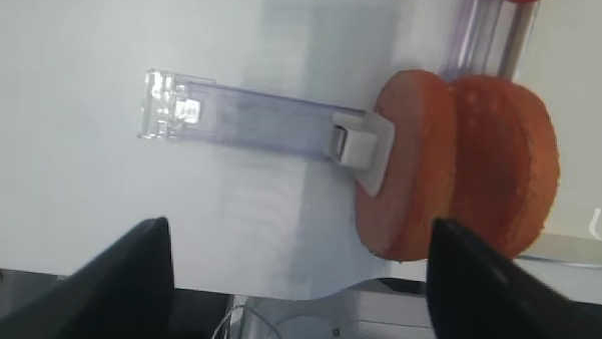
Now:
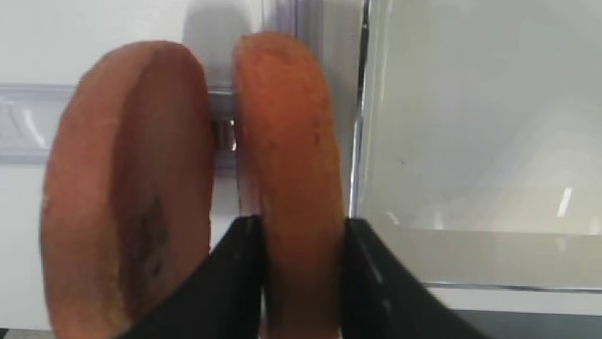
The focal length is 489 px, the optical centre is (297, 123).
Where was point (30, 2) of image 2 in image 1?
[294, 41]
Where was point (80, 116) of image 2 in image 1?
[431, 95]
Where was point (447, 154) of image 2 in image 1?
hidden
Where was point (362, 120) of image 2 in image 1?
hidden
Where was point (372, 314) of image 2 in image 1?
on the gripper
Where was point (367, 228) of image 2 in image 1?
on the gripper
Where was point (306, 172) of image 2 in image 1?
[547, 134]
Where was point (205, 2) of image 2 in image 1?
[402, 58]
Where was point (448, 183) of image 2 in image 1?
hidden
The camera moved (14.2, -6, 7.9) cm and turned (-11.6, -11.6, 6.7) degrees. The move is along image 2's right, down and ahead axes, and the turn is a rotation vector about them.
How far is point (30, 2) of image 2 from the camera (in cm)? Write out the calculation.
Match in image 1: (294, 41)
Lens distortion: small
Without the rotation = (294, 41) rotated by (11.6, 11.6, -6.7) degrees = (381, -74)
Parallax in x = 381 - 30 = 351 px
Pixels from centre = 381 - 297 = 84 px
Depth = (focal length * move right - pixels from centre * move ahead) / parallax = (489 * 14.2 - 84 * 7.9) / 351 = (6943.8 - 663.6) / 351 = 6280.2 / 351 = 17.9 cm
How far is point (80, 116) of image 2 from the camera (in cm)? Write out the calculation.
Match in image 1: (431, 95)
Lens distortion: small
Without the rotation = (431, 95) rotated by (11.6, 11.6, -6.7) degrees = (542, -38)
Parallax in x = 542 - 80 = 462 px
Pixels from centre = 542 - 297 = 245 px
Depth = (focal length * move right - pixels from centre * move ahead) / parallax = (489 * 14.2 - 245 * 7.9) / 462 = (6943.8 - 1935.5) / 462 = 5008.3 / 462 = 10.8 cm
